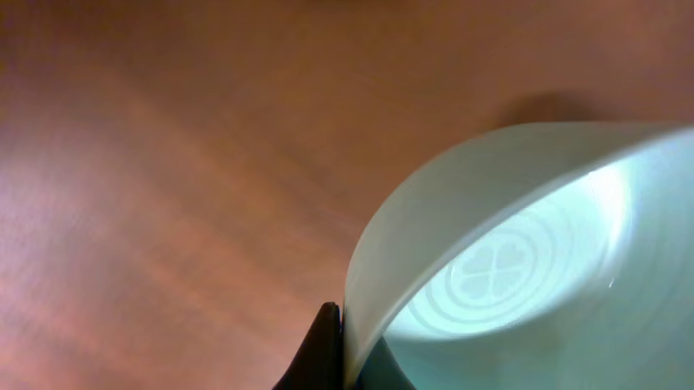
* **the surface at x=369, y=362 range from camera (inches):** 2.5
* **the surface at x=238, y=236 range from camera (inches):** 10.6
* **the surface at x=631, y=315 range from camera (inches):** 4.9
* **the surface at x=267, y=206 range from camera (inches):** 10.6
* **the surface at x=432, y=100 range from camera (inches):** 10.7
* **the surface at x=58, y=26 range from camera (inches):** 9.3
